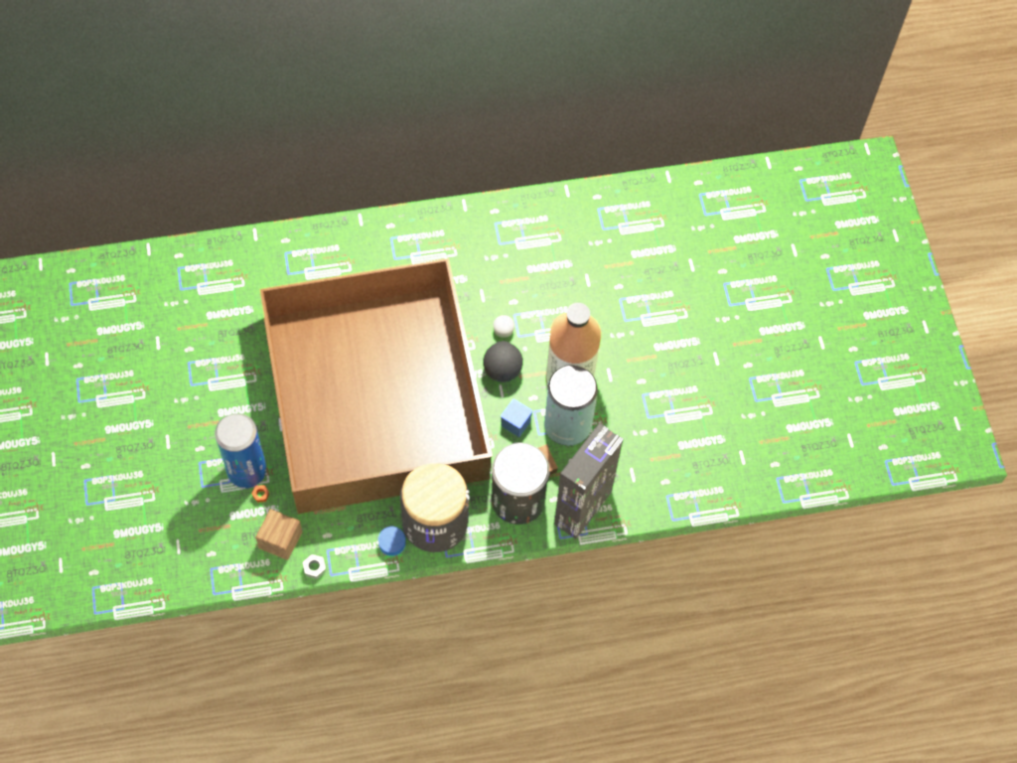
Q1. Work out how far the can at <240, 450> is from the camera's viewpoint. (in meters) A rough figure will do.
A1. 2.1

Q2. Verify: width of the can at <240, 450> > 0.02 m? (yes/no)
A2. Yes

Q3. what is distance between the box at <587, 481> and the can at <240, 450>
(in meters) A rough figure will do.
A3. 0.4

